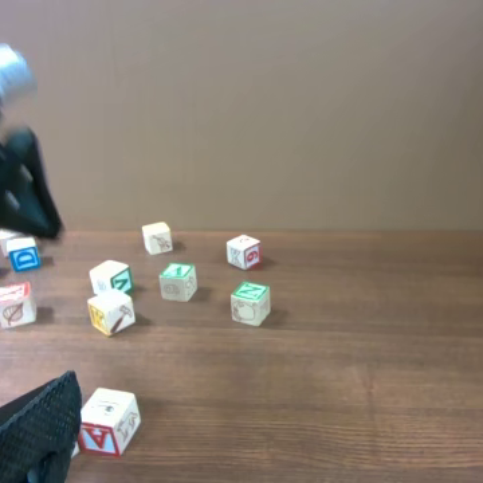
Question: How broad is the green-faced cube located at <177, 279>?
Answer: 3.8 cm

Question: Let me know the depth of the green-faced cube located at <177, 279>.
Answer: 45.8 cm

